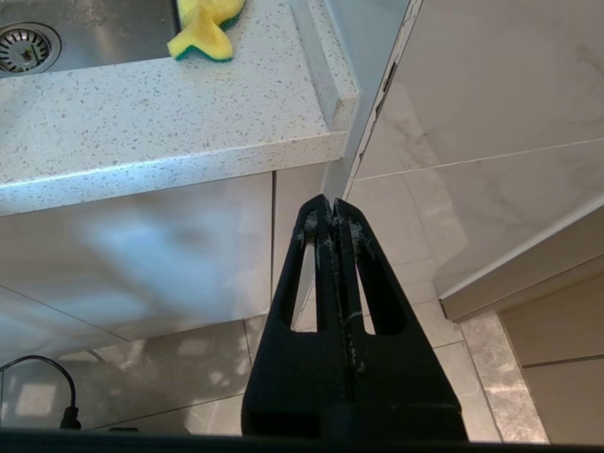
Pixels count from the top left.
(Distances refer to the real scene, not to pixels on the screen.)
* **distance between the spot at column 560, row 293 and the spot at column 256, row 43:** 81.3 centimeters
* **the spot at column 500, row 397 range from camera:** 102.3 centimeters
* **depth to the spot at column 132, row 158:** 28.9 centimeters
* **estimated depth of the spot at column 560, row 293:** 83.9 centimeters
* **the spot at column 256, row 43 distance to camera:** 33.8 centimeters
